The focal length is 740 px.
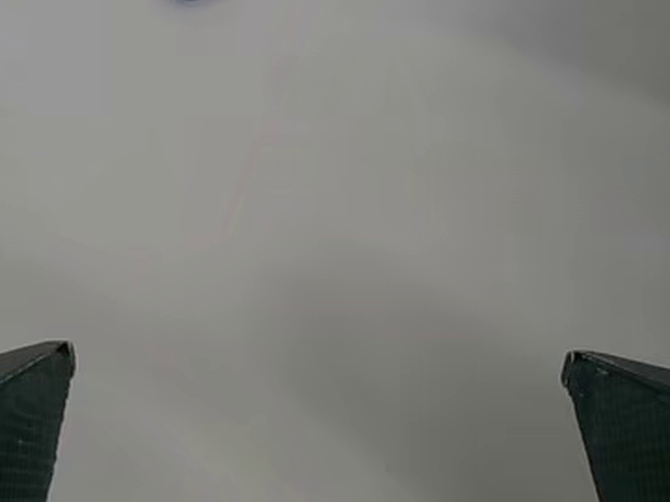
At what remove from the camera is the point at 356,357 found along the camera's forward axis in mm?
156

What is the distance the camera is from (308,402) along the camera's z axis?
0.153 metres

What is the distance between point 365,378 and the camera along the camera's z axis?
15.4cm

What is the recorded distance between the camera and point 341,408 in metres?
0.152

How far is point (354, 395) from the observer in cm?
15.3

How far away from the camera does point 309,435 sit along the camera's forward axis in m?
0.150

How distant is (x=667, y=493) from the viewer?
0.078 meters

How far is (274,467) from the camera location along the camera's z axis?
0.146 m
